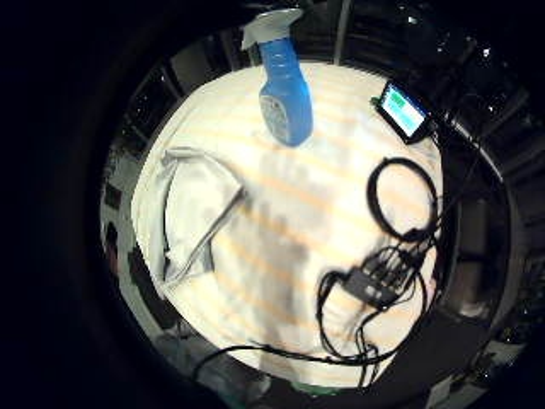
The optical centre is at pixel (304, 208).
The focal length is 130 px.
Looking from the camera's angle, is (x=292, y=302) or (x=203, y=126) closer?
(x=292, y=302)

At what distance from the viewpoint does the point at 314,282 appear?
0.606 feet

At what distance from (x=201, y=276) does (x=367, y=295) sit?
12.24 inches

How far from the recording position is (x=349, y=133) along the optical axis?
228 millimetres

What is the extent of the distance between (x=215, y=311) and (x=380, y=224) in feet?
1.180

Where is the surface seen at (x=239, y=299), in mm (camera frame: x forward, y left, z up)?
(186, 119, -164)

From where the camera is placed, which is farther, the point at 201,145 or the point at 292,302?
the point at 201,145

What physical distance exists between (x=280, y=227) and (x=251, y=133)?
0.712ft

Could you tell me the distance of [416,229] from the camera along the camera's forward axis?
0.167 metres

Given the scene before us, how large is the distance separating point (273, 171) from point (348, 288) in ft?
0.753

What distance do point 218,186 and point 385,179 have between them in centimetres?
31.2

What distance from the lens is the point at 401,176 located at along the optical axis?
204 mm

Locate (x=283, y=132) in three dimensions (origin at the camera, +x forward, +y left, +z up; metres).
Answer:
(0.196, 0.036, 0.130)

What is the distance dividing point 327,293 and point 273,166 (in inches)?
8.89

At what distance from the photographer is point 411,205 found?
192 millimetres

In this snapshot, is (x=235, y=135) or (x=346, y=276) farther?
(x=235, y=135)

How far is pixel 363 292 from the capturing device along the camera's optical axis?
0.525 feet

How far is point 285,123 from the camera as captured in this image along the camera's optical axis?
173mm

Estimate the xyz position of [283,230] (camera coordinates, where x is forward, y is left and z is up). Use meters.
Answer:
(0.204, 0.034, -0.035)

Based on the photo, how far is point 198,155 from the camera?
0.672ft

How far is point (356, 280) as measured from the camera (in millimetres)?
165
